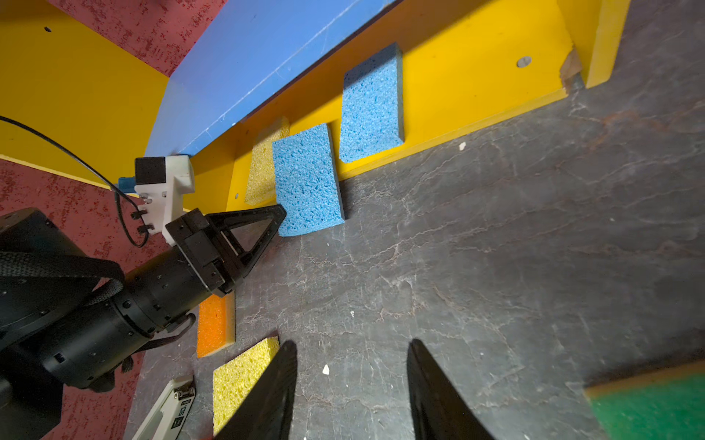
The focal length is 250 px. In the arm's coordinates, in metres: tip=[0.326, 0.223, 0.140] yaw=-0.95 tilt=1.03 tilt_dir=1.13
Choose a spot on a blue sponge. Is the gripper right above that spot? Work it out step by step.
Blue sponge: at (373, 104)
Where the gripper would land: (454, 340)
Offset right in the image ≈ -0.044 m
Offset up in the image ≈ 0.218 m
Image right, in the arm's axes = (cos(yaw), sin(yaw)) = (cos(-0.95), sin(-0.95)) = (0.582, -0.813)
Image up, in the arm's axes = (-sin(yaw), cos(yaw)) = (0.813, 0.582)
Move = offset right × image right + offset up × image up = -0.044 × (0.582, -0.813) + 0.218 × (0.813, 0.582) = (0.152, 0.163) m
Goal = tip + move = (0.326, 0.223) + (0.152, 0.163) = (0.478, 0.386) m
Length of the move = √(0.152² + 0.163²) = 0.223 m
Lined up (within 0.02 m)? 0.223 ≥ 0.02, so no
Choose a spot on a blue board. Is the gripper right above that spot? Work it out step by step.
Blue board: at (265, 39)
Where the gripper would land: (454, 340)
Offset right in the image ≈ -0.067 m
Offset up in the image ≈ 0.204 m
Image right, in the arm's axes = (cos(yaw), sin(yaw)) = (cos(-0.95), sin(-0.95)) = (0.582, -0.813)
Image up, in the arm's axes = (-sin(yaw), cos(yaw)) = (0.813, 0.582)
Move = offset right × image right + offset up × image up = -0.067 × (0.582, -0.813) + 0.204 × (0.813, 0.582) = (0.127, 0.173) m
Goal = tip + move = (0.326, 0.223) + (0.127, 0.173) = (0.453, 0.396) m
Length of the move = √(0.127² + 0.173²) = 0.215 m
Lined up (within 0.02 m)? 0.215 ≥ 0.02, so no
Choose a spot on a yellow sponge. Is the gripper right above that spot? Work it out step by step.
Yellow sponge: at (236, 376)
Where the gripper would land: (454, 340)
Offset right in the image ≈ -0.259 m
Offset up in the image ≈ -0.048 m
Image right, in the arm's axes = (cos(yaw), sin(yaw)) = (cos(-0.95), sin(-0.95)) = (0.582, -0.813)
Image up, in the arm's axes = (-sin(yaw), cos(yaw)) = (0.813, 0.582)
Move = offset right × image right + offset up × image up = -0.259 × (0.582, -0.813) + (-0.048) × (0.813, 0.582) = (-0.190, 0.183) m
Goal = tip + move = (0.326, 0.223) + (-0.190, 0.183) = (0.136, 0.406) m
Length of the move = √((-0.190)² + 0.183²) = 0.264 m
Lined up (within 0.02 m)? 0.264 ≥ 0.02, so no
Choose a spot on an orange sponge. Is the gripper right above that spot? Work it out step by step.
Orange sponge: at (216, 309)
Where the gripper would land: (454, 340)
Offset right in the image ≈ -0.324 m
Offset up in the image ≈ 0.026 m
Image right, in the arm's axes = (cos(yaw), sin(yaw)) = (cos(-0.95), sin(-0.95)) = (0.582, -0.813)
Image up, in the arm's axes = (-sin(yaw), cos(yaw)) = (0.813, 0.582)
Move = offset right × image right + offset up × image up = -0.324 × (0.582, -0.813) + 0.026 × (0.813, 0.582) = (-0.167, 0.279) m
Goal = tip + move = (0.326, 0.223) + (-0.167, 0.279) = (0.159, 0.502) m
Length of the move = √((-0.167)² + 0.279²) = 0.325 m
Lined up (within 0.02 m)? 0.325 ≥ 0.02, so no
